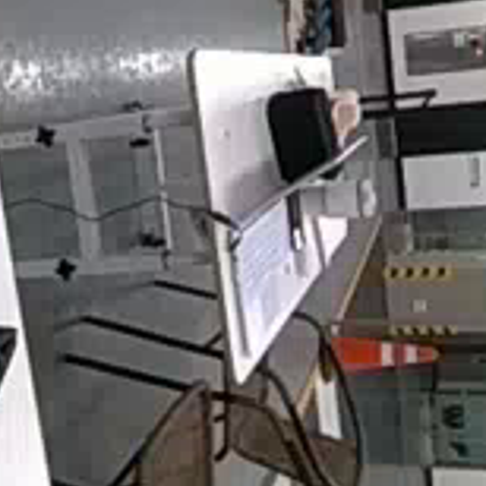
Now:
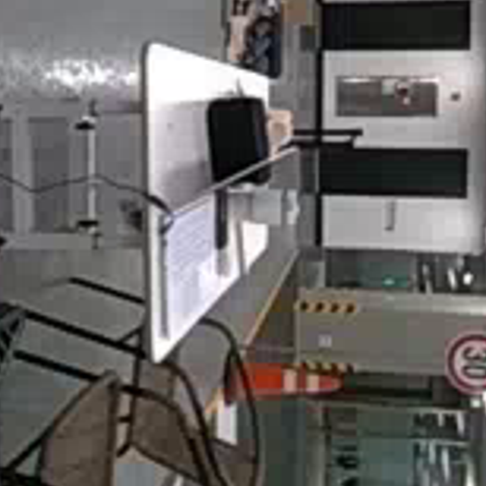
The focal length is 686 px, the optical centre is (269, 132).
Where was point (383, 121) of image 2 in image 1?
[458, 76]
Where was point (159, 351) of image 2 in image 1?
[242, 369]
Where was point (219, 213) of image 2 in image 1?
[291, 213]
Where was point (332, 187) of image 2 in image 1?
[411, 149]
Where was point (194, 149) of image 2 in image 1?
[257, 152]
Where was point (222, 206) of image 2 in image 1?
[294, 206]
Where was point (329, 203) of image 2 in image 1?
[410, 165]
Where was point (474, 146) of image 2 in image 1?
out of view
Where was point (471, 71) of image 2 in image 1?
out of view
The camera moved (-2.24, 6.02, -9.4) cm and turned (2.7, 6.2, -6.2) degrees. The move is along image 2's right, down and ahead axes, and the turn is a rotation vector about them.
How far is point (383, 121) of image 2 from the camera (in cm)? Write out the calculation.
Same point in image 1: (458, 76)
Lens distortion: small
Corrected for the turn = (458, 76) rotated by (-2.7, -6.2, 6.2) degrees = (383, 126)
Disparity in y = 126 − 121 = 5 px, too small to triangulate
Depth by eye ≈ 744.9 cm
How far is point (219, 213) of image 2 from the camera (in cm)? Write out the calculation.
Same point in image 1: (291, 213)
Lens distortion: small
Corrected for the turn = (291, 213) rotated by (-2.7, -6.2, 6.2) degrees = (206, 244)
Disparity in y = 244 − 213 = 31 px
Pixels from centre = 244 − 132 = 112 px
Depth = (focal length × move down − pixels from centre × move ahead) / disparity = (686 × 6.02 − 112 × (-9.4)) / 31 = (4129.72 − (-1052.8)) / 31 = 5182.52 / 31 = 167.2 cm
